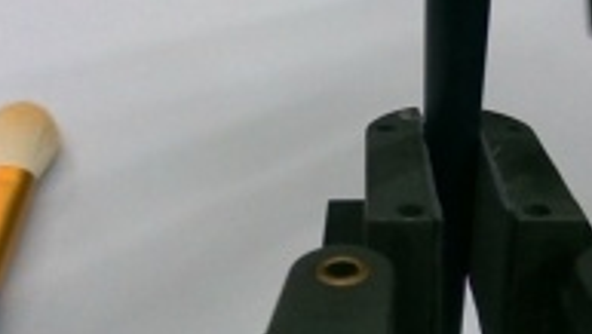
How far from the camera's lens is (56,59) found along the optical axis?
0.297 m

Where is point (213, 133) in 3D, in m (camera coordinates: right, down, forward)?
(-0.033, -0.014, 0.280)

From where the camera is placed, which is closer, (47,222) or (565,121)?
(47,222)

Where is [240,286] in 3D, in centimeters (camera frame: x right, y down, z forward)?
(-1.7, 3.9, 22.4)

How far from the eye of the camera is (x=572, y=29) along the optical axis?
428 millimetres

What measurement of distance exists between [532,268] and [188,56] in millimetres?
268

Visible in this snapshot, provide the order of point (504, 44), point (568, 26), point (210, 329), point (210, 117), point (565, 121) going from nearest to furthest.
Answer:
point (210, 329) < point (210, 117) < point (565, 121) < point (504, 44) < point (568, 26)

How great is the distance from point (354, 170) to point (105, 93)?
0.107m

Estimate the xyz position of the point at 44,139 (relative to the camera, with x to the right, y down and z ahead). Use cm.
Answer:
(-8.4, -1.0, 24.0)

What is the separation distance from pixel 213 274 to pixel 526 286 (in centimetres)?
16.6

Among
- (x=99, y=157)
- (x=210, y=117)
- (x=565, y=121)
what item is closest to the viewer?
(x=99, y=157)

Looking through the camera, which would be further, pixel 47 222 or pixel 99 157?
pixel 99 157

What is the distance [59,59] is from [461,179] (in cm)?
25.0

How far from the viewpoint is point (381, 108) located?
315 millimetres

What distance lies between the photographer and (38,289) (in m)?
0.211

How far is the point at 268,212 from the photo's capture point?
25.2cm

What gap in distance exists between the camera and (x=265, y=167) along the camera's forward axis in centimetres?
27.0

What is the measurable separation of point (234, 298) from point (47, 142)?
85mm

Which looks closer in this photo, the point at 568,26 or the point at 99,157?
the point at 99,157

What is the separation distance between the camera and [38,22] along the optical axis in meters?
0.315

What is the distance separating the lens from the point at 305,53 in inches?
13.39

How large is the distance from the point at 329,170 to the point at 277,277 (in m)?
0.061

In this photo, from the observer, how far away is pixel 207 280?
0.735 ft
